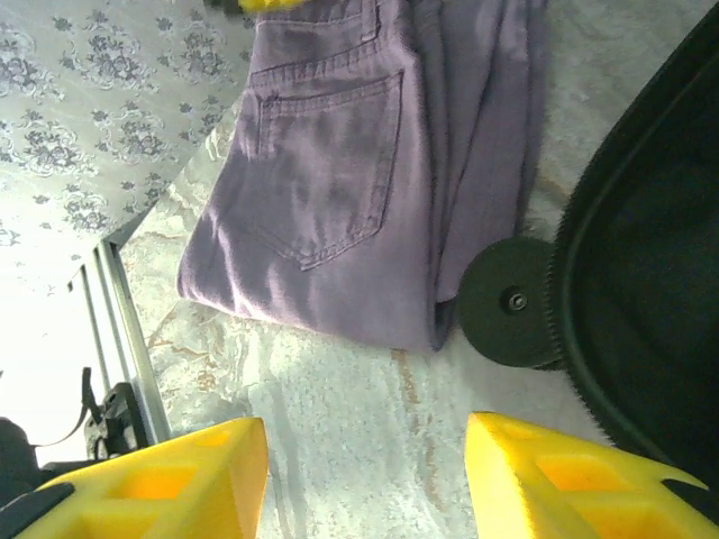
Find the real distance, not the image one, between the black wheel at x=515, y=301 and the spot at x=227, y=510.
Answer:
15.4 cm
Find the real distance, not the image one, between the spot at x=454, y=81 and the spot at x=290, y=67.
Answer:
14.3 cm
Find the real distance, not the image one, between the spot at x=220, y=184 and the spot at x=499, y=220.
Answer:
23.2 cm
Find the real distance, not the image one, between the spot at x=588, y=349 and the spot at x=604, y=147.
Answer:
5.7 cm
